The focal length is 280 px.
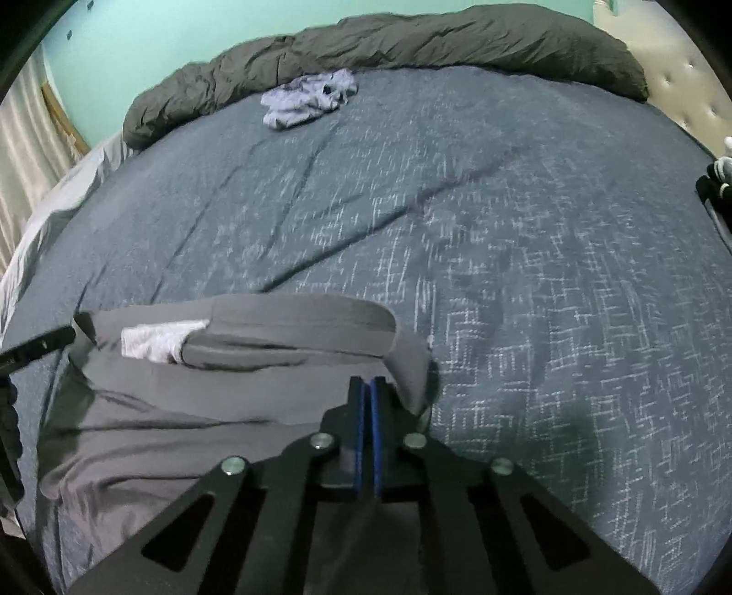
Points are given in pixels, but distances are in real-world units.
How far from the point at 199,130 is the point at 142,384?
708mm

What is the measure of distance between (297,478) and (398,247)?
0.462 ft

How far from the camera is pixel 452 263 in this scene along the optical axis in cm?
15.6

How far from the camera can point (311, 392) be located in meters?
0.12

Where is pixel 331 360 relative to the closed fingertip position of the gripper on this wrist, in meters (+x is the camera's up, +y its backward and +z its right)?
(0.015, -0.003, -0.017)

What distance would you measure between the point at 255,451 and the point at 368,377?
0.06 meters

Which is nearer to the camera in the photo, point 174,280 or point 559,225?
point 559,225

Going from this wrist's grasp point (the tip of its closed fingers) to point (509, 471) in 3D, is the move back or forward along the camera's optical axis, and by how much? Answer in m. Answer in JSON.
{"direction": "back", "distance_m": 0.069}

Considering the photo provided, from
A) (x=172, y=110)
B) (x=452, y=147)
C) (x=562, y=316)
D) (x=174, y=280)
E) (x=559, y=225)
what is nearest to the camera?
(x=562, y=316)

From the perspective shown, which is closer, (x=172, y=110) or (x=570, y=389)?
(x=570, y=389)

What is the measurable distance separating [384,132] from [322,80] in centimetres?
37.4

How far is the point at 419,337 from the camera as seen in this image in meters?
0.13

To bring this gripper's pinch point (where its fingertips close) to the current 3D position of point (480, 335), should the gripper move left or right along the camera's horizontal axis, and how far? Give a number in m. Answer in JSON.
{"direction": "right", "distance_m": 0.055}

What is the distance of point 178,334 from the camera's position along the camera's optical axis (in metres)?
0.14

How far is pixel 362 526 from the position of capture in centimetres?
9.1

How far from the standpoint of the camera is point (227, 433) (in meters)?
0.12

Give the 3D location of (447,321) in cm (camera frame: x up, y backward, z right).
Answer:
(-0.3, -13.8, 4.1)

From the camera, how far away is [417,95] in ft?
1.16

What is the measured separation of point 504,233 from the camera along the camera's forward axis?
0.16 metres

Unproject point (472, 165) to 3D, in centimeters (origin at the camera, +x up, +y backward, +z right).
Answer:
(12.8, -20.5, 9.1)

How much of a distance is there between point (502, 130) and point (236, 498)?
373mm

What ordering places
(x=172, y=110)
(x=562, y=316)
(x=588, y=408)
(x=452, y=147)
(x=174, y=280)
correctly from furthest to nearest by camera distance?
1. (x=172, y=110)
2. (x=452, y=147)
3. (x=174, y=280)
4. (x=562, y=316)
5. (x=588, y=408)

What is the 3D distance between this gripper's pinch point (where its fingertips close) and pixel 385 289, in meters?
0.06

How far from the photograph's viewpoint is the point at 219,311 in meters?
0.16

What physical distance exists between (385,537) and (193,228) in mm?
287

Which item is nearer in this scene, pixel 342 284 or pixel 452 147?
pixel 342 284

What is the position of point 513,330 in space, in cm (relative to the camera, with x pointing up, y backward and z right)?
(-0.7, -12.9, 7.4)
